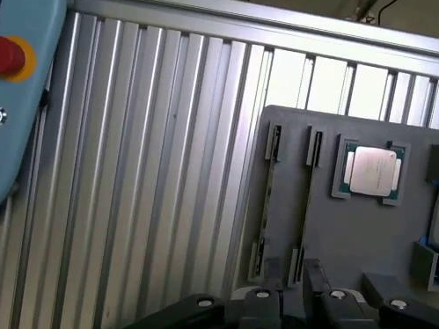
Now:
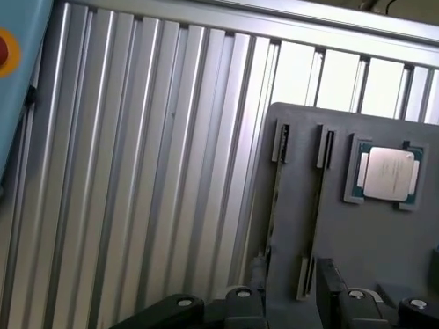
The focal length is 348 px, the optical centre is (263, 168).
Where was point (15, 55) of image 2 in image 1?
[31, 62]
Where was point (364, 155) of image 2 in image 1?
[350, 154]
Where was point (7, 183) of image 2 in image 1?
[21, 179]
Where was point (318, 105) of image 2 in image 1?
[309, 107]
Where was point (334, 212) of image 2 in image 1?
[323, 206]
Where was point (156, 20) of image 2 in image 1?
[159, 29]
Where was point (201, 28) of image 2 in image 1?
[201, 36]
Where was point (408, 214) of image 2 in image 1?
[391, 208]
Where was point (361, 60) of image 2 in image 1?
[348, 66]
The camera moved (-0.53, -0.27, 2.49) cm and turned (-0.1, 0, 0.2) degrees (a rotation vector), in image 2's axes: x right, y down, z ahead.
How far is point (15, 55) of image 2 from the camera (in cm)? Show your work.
Same point in image 1: (31, 62)
Lens distortion: small
Corrected for the turn = (31, 62) rotated by (0.1, 0, -0.2) degrees = (31, 62)
Parallax in x = 31 - 15 = 16 px
Pixels from centre = 31 - 263 = -232 px
Depth = (focal length * move right - pixels from centre * move ahead) / parallax = (348 * (-0.53) - (-232) * 2.49) / 16 = (-184.44 - (-577.68)) / 16 = 393.24 / 16 = 24.6 cm
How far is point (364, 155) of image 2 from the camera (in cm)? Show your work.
Same point in image 1: (350, 154)
Lens distortion: small
Corrected for the turn = (350, 154) rotated by (0.1, 0, -0.2) degrees = (350, 153)
Parallax in x = 350 - 364 = -14 px
Pixels from centre = 350 - 263 = 87 px
Depth = (focal length * move right - pixels from centre * move ahead) / parallax = (348 * (-0.53) - 87 * 2.49) / (-14) = (-184.44 - 216.63) / (-14) = -401.07 / (-14) = 28.6 cm
